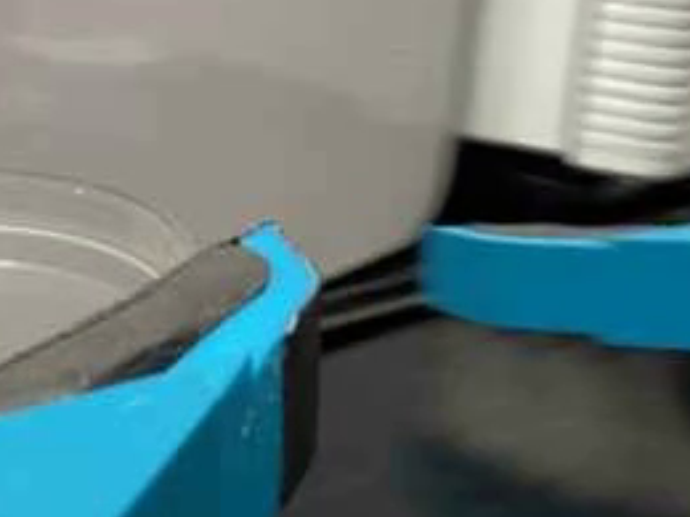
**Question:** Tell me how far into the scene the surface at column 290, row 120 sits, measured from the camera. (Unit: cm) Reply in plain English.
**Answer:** Roughly 40.6 centimeters.

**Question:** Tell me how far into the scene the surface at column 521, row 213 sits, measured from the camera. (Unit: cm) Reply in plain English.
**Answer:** Roughly 53.1 centimeters.

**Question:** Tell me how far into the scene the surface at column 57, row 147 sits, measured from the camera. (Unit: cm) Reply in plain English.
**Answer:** Roughly 32.3 centimeters.

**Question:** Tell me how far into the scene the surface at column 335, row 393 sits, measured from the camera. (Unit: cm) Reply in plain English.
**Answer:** Roughly 37.1 centimeters.

